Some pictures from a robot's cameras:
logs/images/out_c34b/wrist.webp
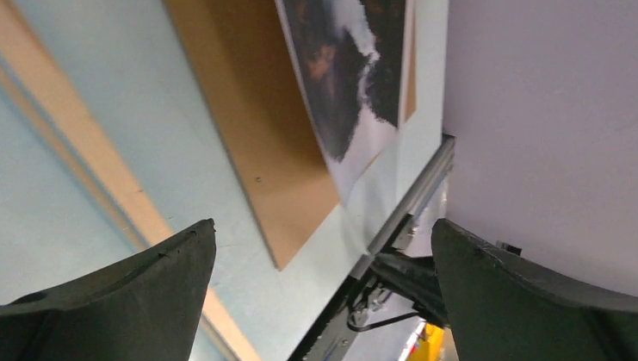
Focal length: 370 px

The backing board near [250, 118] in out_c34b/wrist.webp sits 270 mm from the camera.
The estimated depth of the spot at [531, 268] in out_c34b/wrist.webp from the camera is 90 mm.
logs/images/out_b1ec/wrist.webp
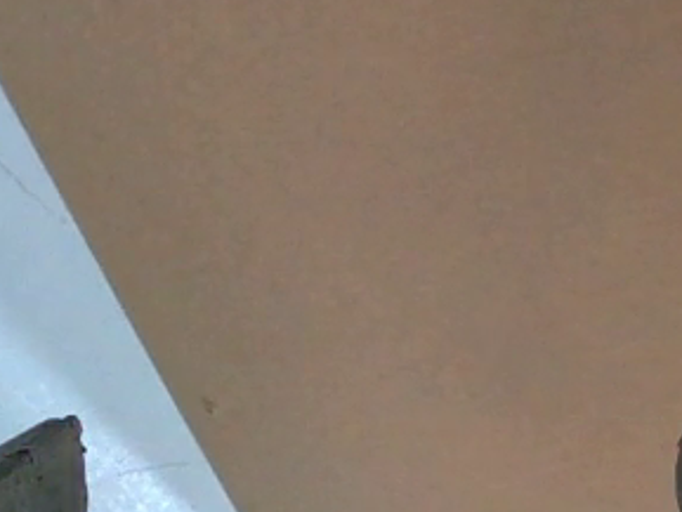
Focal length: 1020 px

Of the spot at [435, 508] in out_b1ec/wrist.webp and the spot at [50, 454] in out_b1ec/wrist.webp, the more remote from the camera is the spot at [435, 508] in out_b1ec/wrist.webp.
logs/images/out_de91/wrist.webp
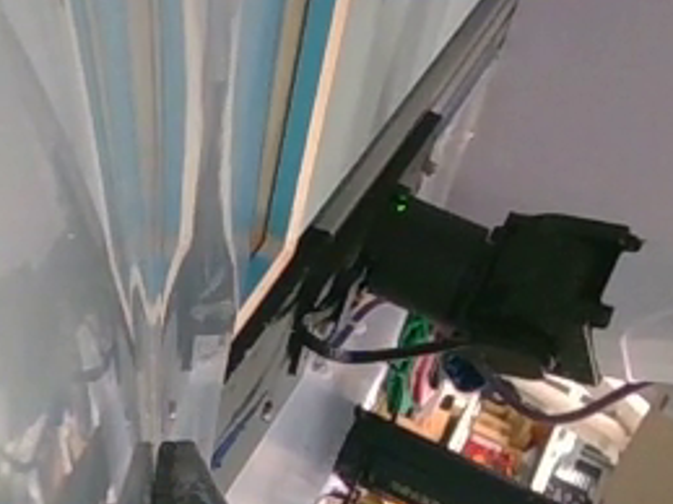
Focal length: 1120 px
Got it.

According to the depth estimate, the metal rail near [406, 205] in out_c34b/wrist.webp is 619 mm from the camera.
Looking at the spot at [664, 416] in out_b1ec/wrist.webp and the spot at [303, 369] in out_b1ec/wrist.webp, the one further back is the spot at [303, 369] in out_b1ec/wrist.webp.
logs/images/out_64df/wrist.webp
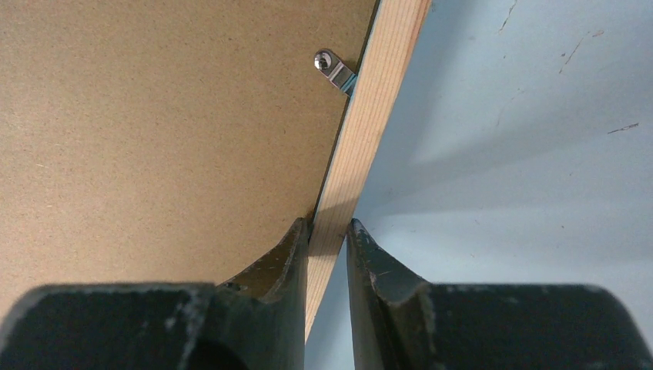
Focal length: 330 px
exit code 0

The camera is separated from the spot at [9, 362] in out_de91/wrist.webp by 276 mm.
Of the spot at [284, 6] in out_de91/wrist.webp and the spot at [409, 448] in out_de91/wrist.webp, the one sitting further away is the spot at [409, 448] in out_de91/wrist.webp.
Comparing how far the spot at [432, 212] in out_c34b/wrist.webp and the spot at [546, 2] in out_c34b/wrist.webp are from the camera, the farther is the spot at [432, 212] in out_c34b/wrist.webp.
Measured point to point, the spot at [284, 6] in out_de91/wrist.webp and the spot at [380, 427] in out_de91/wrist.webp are 748 mm apart.
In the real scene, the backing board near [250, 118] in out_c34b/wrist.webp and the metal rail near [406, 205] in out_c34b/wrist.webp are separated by 410 mm, point to point.
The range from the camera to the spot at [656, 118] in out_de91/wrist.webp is 911 mm.
